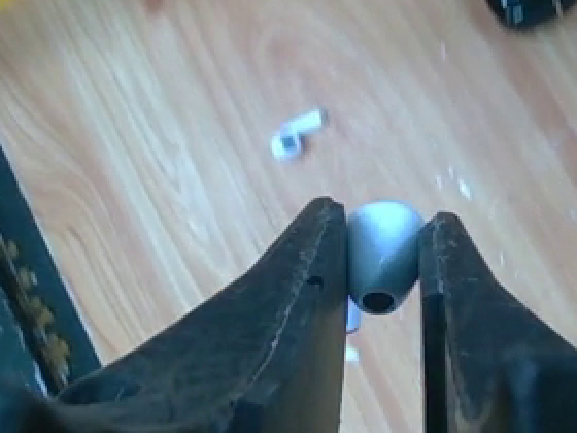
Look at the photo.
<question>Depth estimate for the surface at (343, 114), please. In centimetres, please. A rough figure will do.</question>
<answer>45 centimetres</answer>
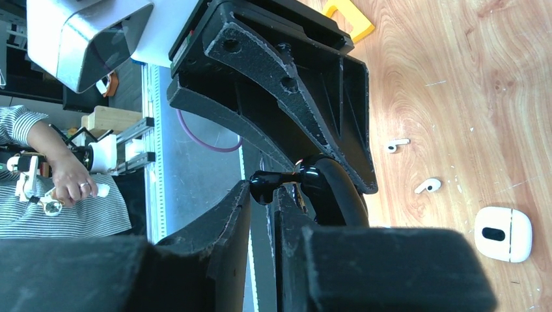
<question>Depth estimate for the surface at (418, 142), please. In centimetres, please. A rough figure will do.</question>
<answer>36 centimetres</answer>
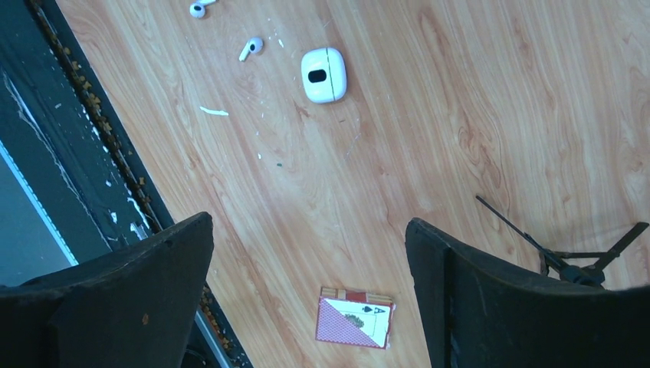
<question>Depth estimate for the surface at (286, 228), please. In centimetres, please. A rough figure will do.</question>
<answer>40 centimetres</answer>
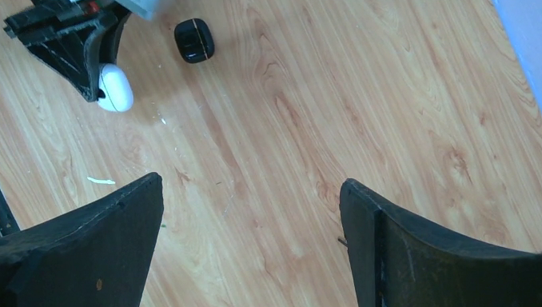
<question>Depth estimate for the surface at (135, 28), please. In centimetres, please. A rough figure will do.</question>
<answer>43 centimetres</answer>
